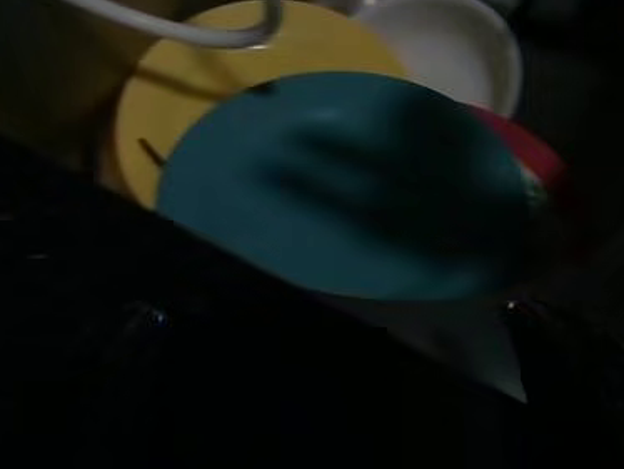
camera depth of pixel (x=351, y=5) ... 22 in
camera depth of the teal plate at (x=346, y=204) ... 15 in
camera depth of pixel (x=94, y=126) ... 18 in
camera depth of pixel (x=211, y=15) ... 18 in
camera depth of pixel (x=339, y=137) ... 17 in
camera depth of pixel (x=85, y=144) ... 18 in
